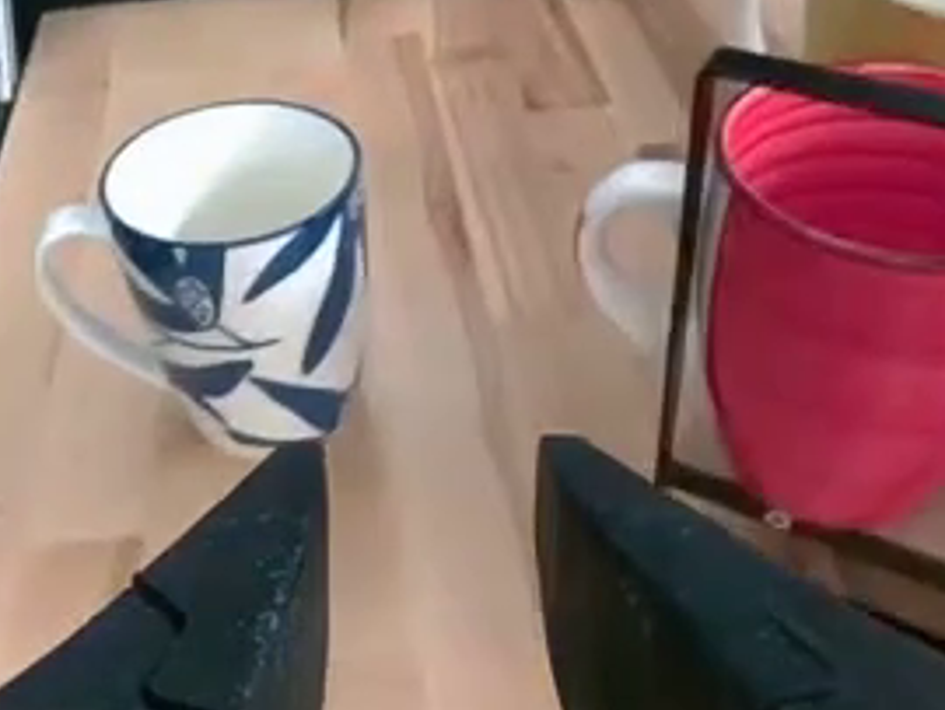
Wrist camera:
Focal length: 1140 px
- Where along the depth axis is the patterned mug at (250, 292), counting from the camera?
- Somewhere near 13.6 inches.
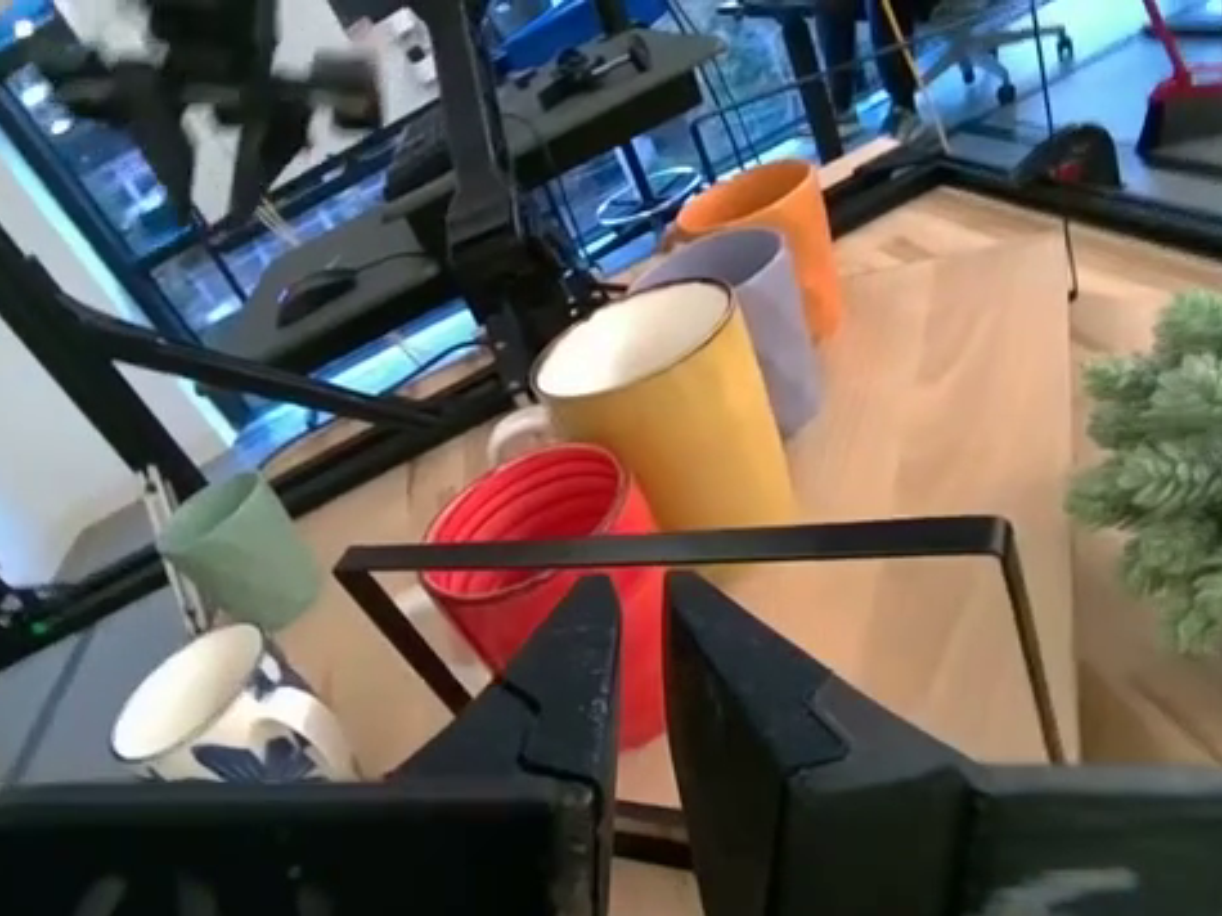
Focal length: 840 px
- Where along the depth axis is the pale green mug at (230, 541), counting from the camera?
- Somewhere near 22.8 inches.
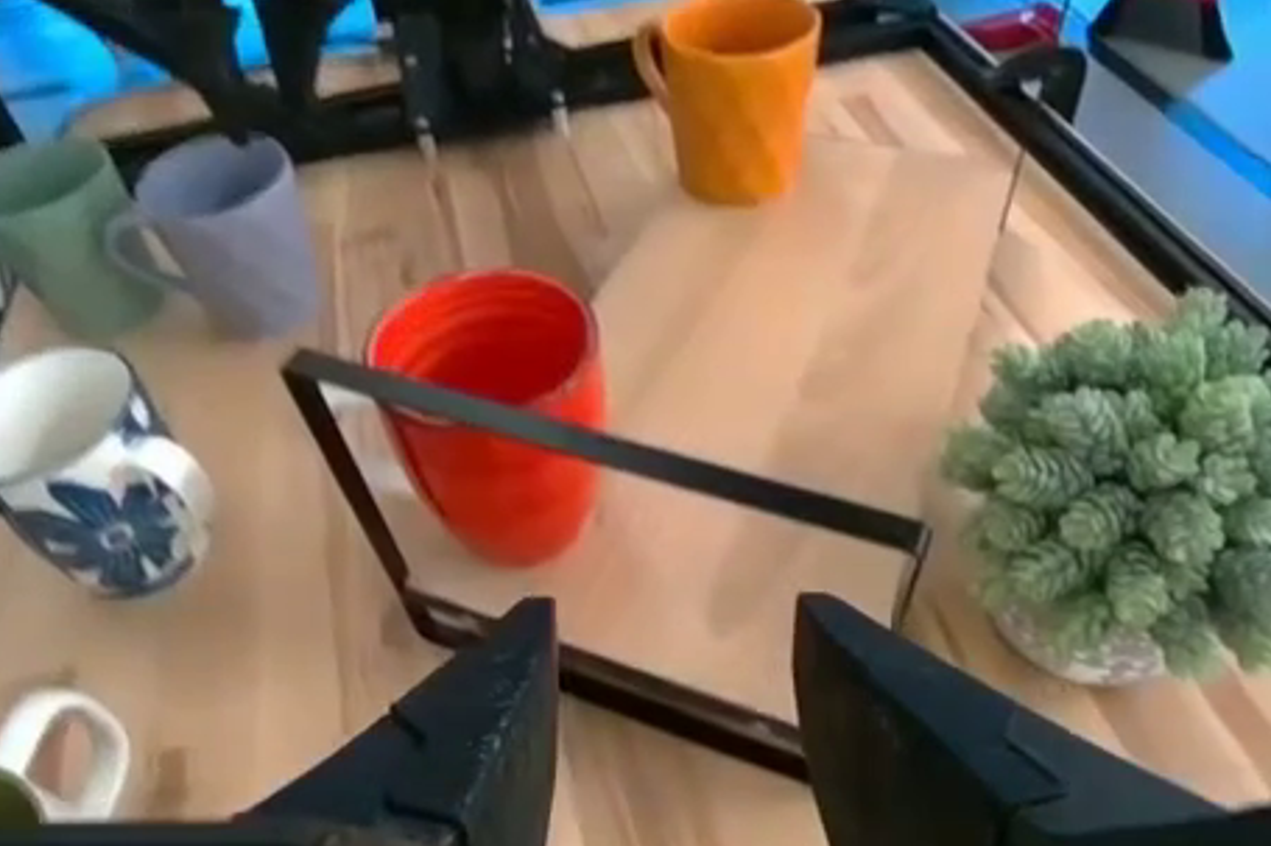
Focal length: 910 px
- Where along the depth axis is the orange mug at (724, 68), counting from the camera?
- Somewhere near 18.8 inches.
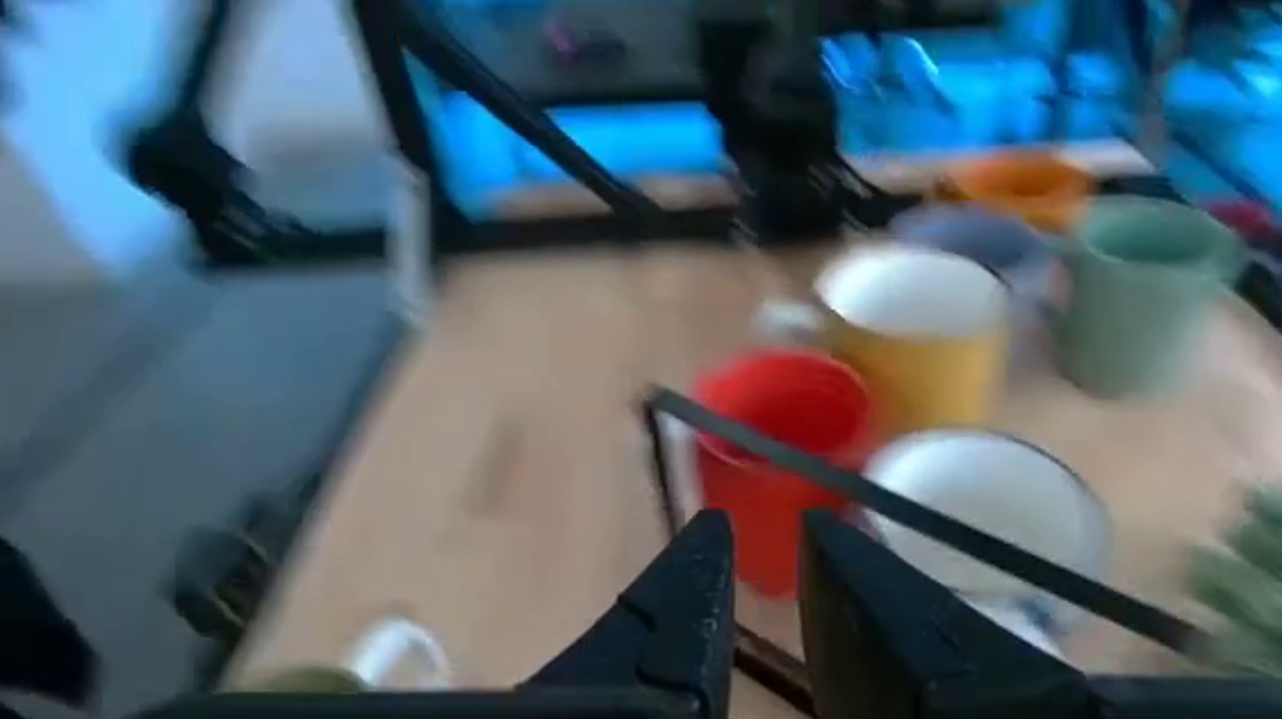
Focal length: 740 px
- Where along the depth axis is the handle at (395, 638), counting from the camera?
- Somewhere near 13.4 inches.
